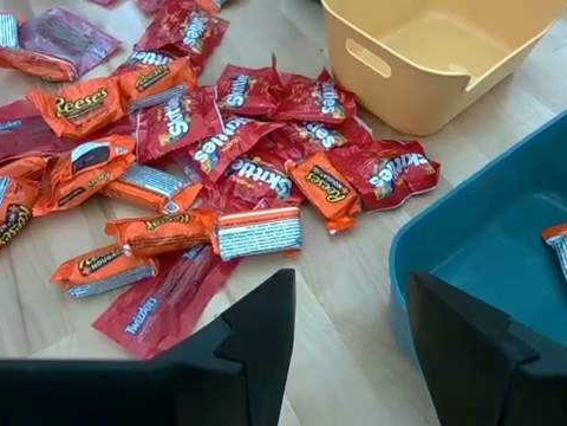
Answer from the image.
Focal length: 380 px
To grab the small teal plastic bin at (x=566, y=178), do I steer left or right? right
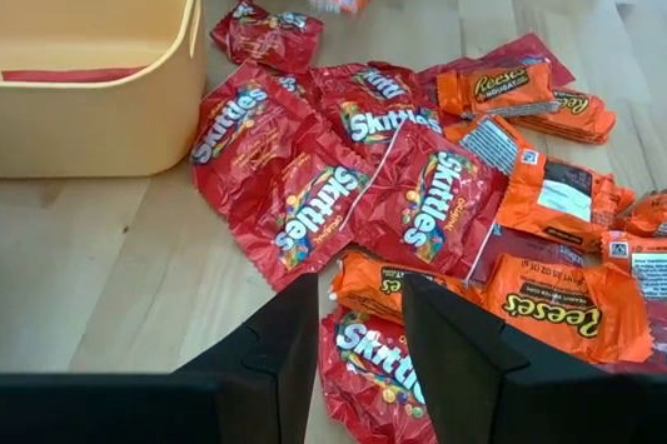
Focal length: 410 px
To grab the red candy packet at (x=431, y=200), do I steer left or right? right
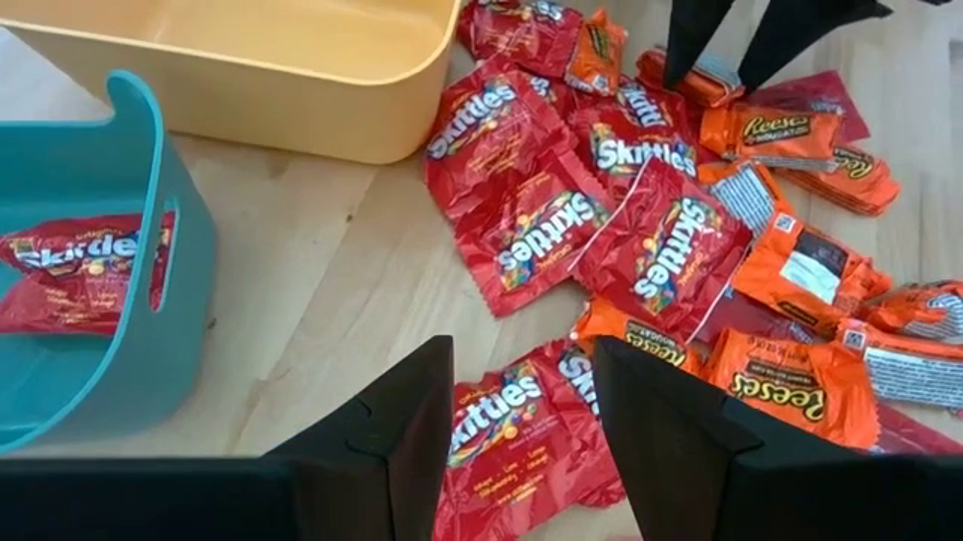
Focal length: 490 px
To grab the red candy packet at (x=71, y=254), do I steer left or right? left
